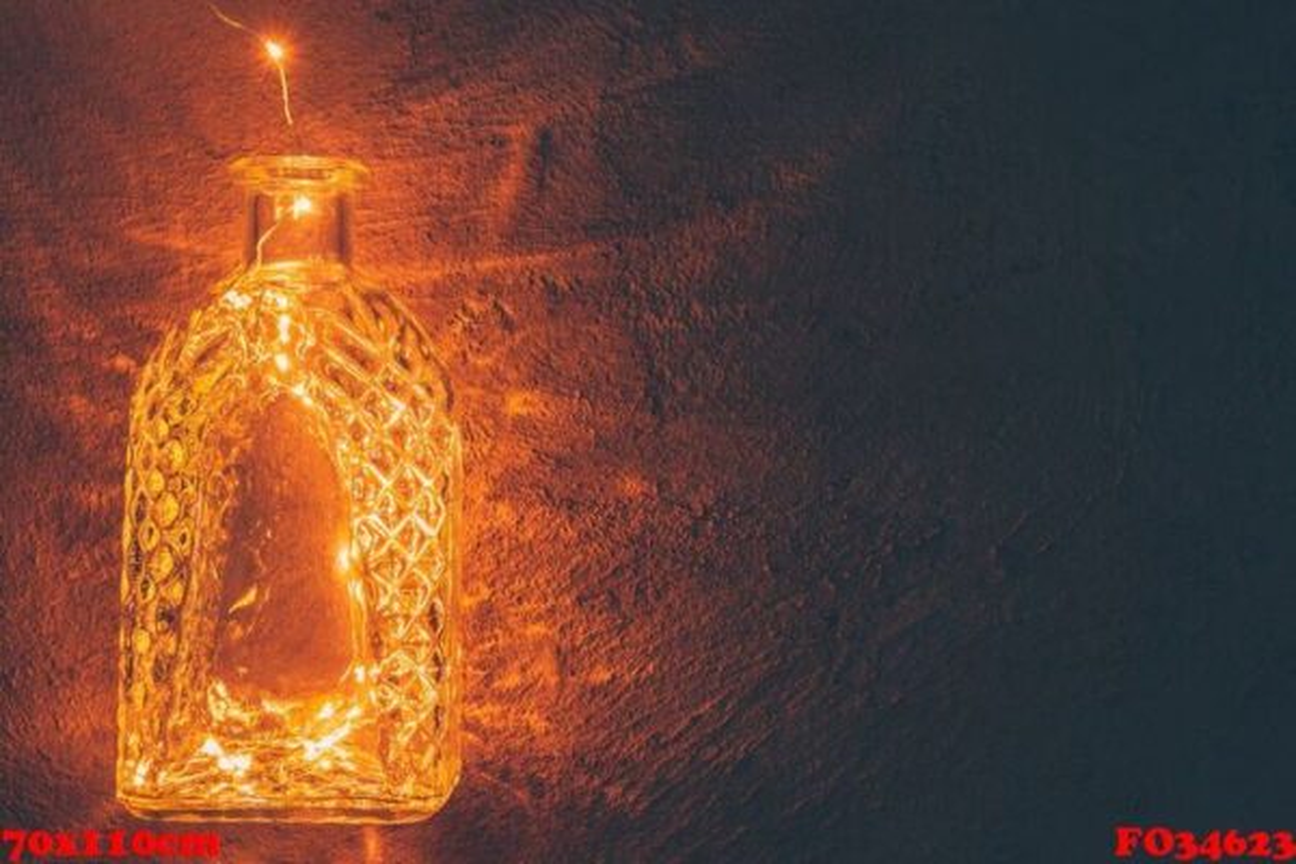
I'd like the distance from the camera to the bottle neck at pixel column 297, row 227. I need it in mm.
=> Approx. 632 millimeters.
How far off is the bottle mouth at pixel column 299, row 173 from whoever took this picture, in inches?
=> Approx. 24.6 inches.
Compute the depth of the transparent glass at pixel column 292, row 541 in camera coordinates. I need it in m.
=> Approx. 0.634 meters.
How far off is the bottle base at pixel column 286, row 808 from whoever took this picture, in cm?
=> Approx. 61.0 centimeters.
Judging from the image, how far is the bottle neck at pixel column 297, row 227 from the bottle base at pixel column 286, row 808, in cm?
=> Approx. 15.5 centimeters.
